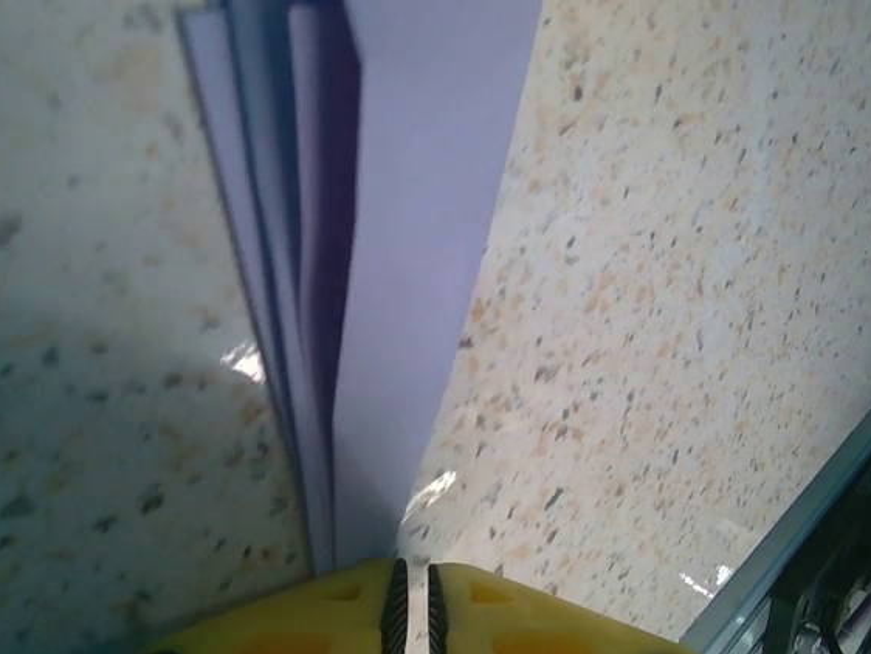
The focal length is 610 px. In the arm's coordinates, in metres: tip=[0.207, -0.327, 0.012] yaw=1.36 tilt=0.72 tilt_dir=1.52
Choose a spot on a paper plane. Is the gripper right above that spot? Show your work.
Paper plane: pixel (422, 233)
Where the gripper would land: (400, 581)
Gap right in the image ≈ -0.001 m
Gap up in the image ≈ 0.055 m
Image right, in the arm's axes = (cos(yaw), sin(yaw)) = (cos(1.36), sin(1.36)) = (0.209, 0.978)
Image up, in the arm's axes = (-sin(yaw), cos(yaw)) = (-0.978, 0.209)
Move = gap right × image right + gap up × image up = -0.001 × (0.209, 0.978) + 0.055 × (-0.978, 0.209) = (-0.054, 0.011) m
Goal = tip + move = (0.207, -0.327) + (-0.054, 0.011) = (0.153, -0.316) m
Length of the move = √((-0.054)² + 0.011²) = 0.055 m
Lined up (within 0.02 m)? 0.055 ≥ 0.02, so no
